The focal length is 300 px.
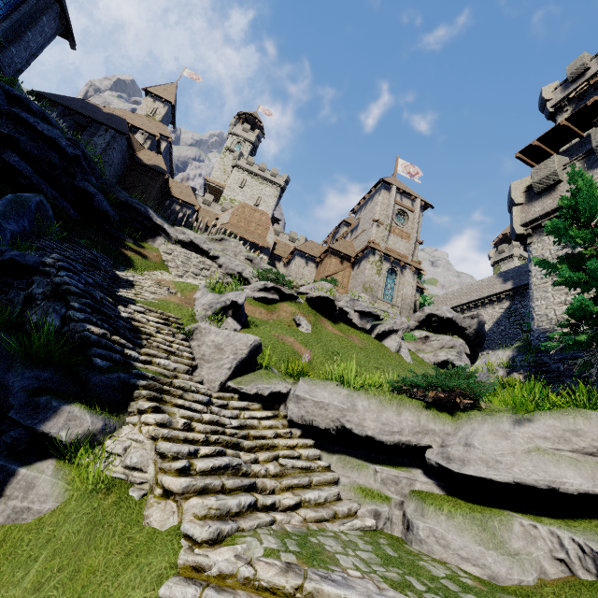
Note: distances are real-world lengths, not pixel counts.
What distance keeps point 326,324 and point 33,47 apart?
2306 centimetres

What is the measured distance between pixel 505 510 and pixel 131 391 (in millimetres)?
7211

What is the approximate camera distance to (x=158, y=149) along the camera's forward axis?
33125mm

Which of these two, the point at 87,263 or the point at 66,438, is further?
the point at 87,263

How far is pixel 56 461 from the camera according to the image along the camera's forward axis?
4477 millimetres

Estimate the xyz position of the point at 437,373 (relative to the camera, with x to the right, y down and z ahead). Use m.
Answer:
(3.22, 1.73, 6.95)

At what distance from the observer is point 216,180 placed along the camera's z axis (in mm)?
58906

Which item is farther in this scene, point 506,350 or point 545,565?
point 506,350

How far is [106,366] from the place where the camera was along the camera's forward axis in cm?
562

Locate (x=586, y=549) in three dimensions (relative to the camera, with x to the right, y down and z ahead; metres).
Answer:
(4.29, 3.74, 4.46)

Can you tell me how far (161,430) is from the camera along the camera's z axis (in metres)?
4.66

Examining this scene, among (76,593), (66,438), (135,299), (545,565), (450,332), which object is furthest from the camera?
(450,332)

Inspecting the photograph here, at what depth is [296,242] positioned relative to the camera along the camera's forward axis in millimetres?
51906

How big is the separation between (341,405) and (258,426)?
1.98 m

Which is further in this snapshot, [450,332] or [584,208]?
[450,332]

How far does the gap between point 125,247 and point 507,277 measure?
36979 mm

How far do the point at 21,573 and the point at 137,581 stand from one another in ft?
4.63

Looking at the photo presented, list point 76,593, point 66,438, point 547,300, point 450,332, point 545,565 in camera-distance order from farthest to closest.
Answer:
1. point 450,332
2. point 547,300
3. point 545,565
4. point 66,438
5. point 76,593

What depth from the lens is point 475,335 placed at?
2503 cm

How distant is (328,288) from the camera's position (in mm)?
17719

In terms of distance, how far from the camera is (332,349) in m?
14.0

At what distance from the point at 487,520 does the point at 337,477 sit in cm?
269

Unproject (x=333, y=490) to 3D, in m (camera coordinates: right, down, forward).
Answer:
(0.67, 3.75, 5.87)
